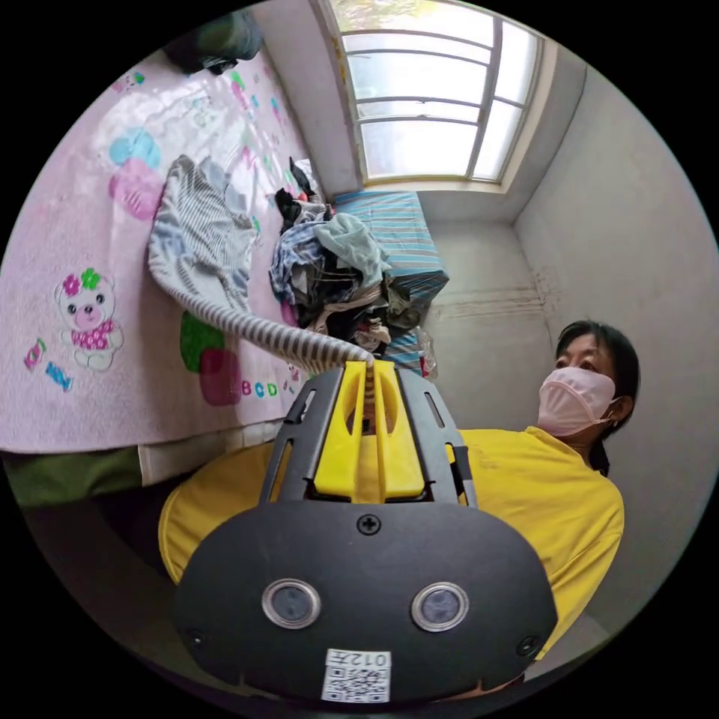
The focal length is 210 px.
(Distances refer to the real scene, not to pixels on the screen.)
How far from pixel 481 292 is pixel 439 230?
100.4 cm

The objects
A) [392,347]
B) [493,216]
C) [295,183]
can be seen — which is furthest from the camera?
[493,216]

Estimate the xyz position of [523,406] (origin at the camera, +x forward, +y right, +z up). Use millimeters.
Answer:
(1976, 1853, -467)

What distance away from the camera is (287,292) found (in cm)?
79.4

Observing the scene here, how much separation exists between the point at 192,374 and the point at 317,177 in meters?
2.194

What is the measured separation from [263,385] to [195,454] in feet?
1.090

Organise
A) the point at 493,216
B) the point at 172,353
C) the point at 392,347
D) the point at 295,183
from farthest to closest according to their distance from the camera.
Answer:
the point at 493,216, the point at 392,347, the point at 295,183, the point at 172,353

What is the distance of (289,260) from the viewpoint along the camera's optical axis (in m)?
0.752

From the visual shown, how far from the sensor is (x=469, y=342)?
2.126 m

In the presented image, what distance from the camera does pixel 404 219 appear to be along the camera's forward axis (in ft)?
5.750

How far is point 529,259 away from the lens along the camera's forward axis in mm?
2157

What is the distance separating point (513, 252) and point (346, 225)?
2.706 metres

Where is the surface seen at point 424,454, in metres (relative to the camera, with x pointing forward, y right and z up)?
(0.071, 0.023, -0.032)

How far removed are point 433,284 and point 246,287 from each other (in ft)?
5.391

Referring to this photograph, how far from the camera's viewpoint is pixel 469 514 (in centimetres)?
4.7

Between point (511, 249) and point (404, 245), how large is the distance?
1.859 metres

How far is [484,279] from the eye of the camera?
222.4 centimetres

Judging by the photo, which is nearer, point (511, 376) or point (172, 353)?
point (172, 353)

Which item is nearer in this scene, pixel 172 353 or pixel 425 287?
pixel 172 353

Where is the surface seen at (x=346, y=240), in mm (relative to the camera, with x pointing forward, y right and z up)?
(870, -67, 568)

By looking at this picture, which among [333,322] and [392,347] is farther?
[392,347]

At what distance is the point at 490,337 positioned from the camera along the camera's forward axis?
2118 millimetres

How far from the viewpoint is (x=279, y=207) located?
80.9 cm
